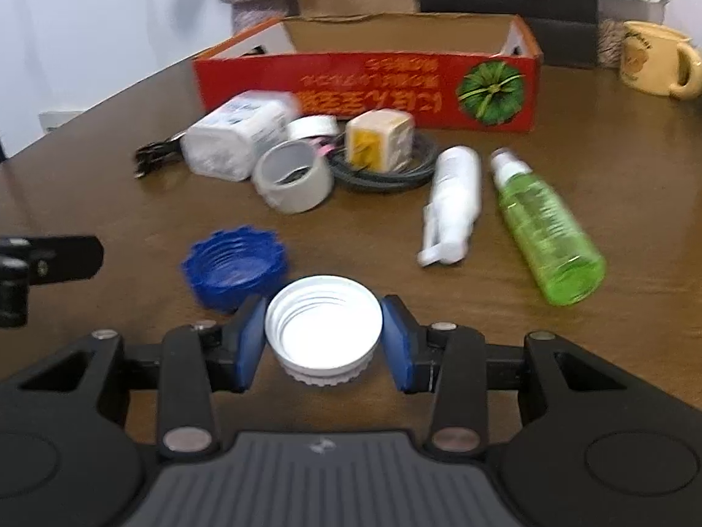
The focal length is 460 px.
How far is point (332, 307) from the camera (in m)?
0.143
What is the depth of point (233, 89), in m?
0.449
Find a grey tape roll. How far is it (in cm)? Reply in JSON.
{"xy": [293, 163], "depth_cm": 32.4}
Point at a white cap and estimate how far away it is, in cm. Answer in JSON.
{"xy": [505, 163], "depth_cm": 29.2}
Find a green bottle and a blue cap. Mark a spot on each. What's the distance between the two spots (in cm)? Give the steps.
Green bottle: at (566, 265), depth ≈ 19.6 cm
Blue cap: at (232, 265), depth ≈ 25.0 cm
Difference across the image ≈ 16.8 cm
Depth difference = 25.0 - 19.6 = 5.4 cm
Distance = sqrt(difference across the image^2 + depth difference^2) = sqrt(16.8^2 + 5.4^2) = 17.6 cm
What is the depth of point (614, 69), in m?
0.547
